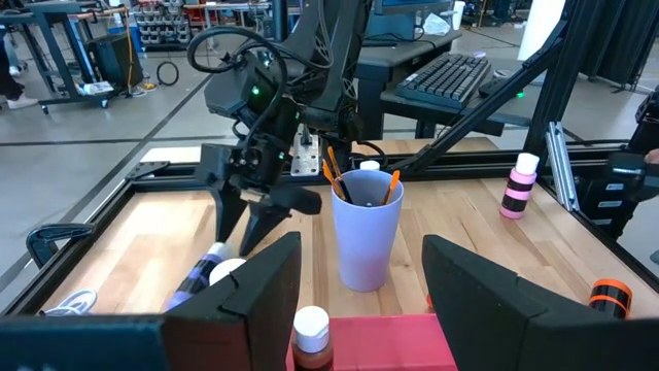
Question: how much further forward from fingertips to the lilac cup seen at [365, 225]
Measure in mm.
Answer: 211 mm.

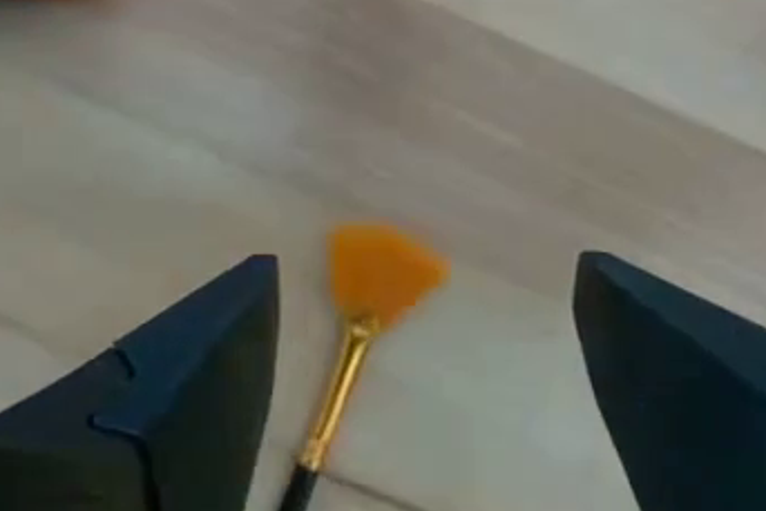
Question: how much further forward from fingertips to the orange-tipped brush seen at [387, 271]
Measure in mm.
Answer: 29 mm.

